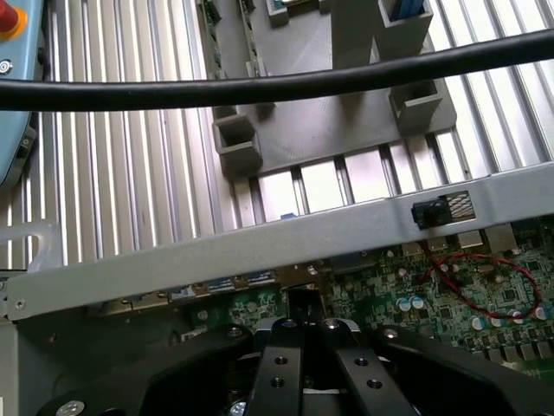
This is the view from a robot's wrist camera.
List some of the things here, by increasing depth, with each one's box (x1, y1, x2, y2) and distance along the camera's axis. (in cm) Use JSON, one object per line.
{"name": "green circuit board", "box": [187, 217, 554, 383], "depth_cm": 25.7}
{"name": "green circuit board", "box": [203, 0, 222, 79], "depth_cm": 31.9}
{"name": "green circuit board", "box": [239, 0, 261, 76], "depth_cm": 32.0}
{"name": "open metal computer chassis", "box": [0, 0, 554, 321], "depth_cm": 32.3}

